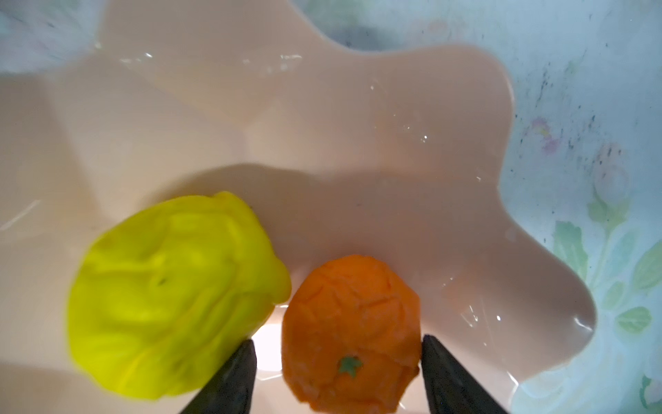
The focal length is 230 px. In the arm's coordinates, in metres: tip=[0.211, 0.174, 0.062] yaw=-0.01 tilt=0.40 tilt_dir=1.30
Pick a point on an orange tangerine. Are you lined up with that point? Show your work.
Orange tangerine: pixel (351, 315)
Going straight down, the gripper lands at: (334, 349)
Offset right in the picture ≈ 0.006 m
Offset up in the picture ≈ 0.017 m
Picture right, in the arm's axes = (cos(yaw), sin(yaw)) = (cos(-0.01), sin(-0.01)) = (1.000, -0.010)
Picture up, in the arm's axes = (-sin(yaw), cos(yaw)) = (0.010, 1.000)
Move = offset right * picture right + offset up * picture up = 0.006 * (1.000, -0.010) + 0.017 * (0.010, 1.000) = (0.006, 0.017) m
New position = tip + move = (0.211, 0.174) + (0.006, 0.017) = (0.217, 0.191) m
Length of the move = sqrt(0.006^2 + 0.017^2) = 0.018 m
Lined up (within 0.02 m)? 0.018 < 0.02, so yes
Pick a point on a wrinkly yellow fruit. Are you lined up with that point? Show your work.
Wrinkly yellow fruit: pixel (171, 293)
Going straight down, the gripper lands at: (334, 349)
Offset right in the picture ≈ -0.051 m
Offset up in the picture ≈ 0.030 m
Picture right, in the arm's axes = (cos(yaw), sin(yaw)) = (cos(-0.01), sin(-0.01)) = (1.000, -0.010)
Picture up, in the arm's axes = (-sin(yaw), cos(yaw)) = (0.010, 1.000)
Move = offset right * picture right + offset up * picture up = -0.051 * (1.000, -0.010) + 0.030 * (0.010, 1.000) = (-0.051, 0.031) m
New position = tip + move = (0.211, 0.174) + (-0.051, 0.031) = (0.160, 0.205) m
Length of the move = sqrt((-0.051)^2 + 0.031^2) = 0.060 m
Lined up (within 0.02 m)? 0.060 >= 0.02, so no
